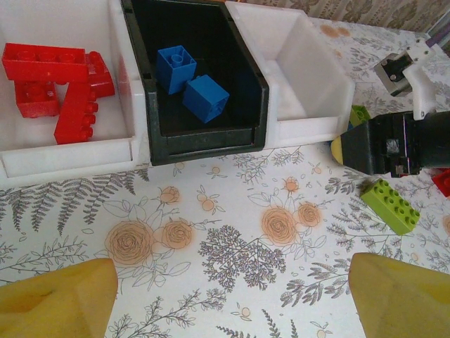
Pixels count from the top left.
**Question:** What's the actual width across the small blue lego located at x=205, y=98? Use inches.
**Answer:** About 2.0 inches

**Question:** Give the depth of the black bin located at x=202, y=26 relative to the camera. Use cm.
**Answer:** About 32.5 centimeters

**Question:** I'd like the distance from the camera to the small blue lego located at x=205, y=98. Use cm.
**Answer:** About 29.7 centimeters

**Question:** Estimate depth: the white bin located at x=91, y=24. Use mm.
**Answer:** About 281 millimeters

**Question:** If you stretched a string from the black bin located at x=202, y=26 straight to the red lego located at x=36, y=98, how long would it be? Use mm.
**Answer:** About 195 millimeters

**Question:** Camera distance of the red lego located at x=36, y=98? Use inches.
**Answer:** About 9.9 inches

